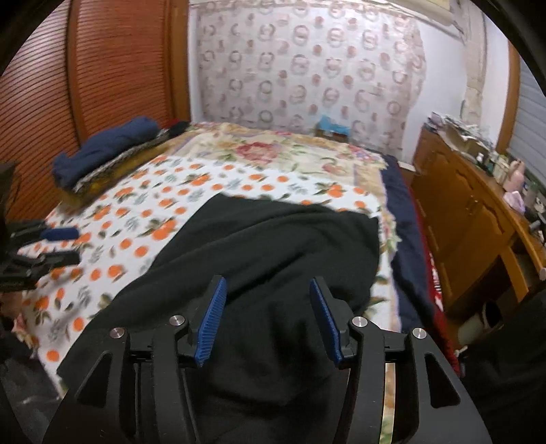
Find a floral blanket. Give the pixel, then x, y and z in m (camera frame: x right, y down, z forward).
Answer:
[273,157], at (0.034, -0.369, 1.090)

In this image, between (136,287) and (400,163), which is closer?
(136,287)

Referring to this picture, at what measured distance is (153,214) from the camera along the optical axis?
0.299 meters

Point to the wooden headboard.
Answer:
(113, 72)

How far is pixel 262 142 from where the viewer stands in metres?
1.243

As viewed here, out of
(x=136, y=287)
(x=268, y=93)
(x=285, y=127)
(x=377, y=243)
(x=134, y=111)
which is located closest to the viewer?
(x=136, y=287)

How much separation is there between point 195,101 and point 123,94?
1441 mm

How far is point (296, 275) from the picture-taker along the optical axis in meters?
0.185

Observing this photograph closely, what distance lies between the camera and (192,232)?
0.791ft

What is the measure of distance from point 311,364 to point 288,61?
2.167 metres

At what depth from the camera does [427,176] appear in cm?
141.1

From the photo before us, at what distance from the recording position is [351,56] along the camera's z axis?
4.312 feet

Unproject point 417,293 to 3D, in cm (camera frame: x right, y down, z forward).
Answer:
(43.0, 19.1, 46.4)

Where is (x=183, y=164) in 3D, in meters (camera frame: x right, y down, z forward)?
(-0.185, -0.137, 0.424)

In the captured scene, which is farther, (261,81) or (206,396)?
(261,81)

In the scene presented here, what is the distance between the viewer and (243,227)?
0.759 feet

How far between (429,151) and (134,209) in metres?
2.075

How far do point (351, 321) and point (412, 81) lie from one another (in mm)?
2190

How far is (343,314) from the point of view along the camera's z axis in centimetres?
8.1
